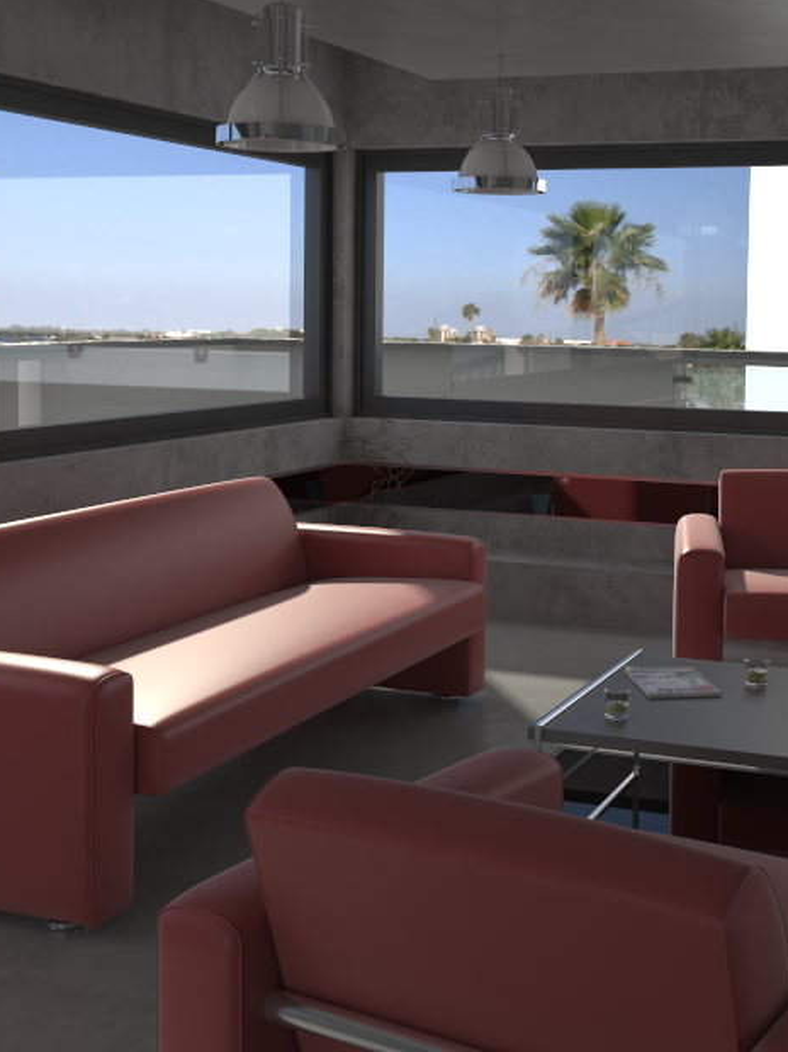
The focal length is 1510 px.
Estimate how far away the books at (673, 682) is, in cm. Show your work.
Opposite edges: (626, 667), (720, 693)
Real size ~ 30.9 cm
Size in pixels = sqrt((720 - 626)**2 + (693 - 667)**2) = 98 px
Depth = focal length * real size / size in pixels = 1510 * 30.9 / 98 = 476.1 cm
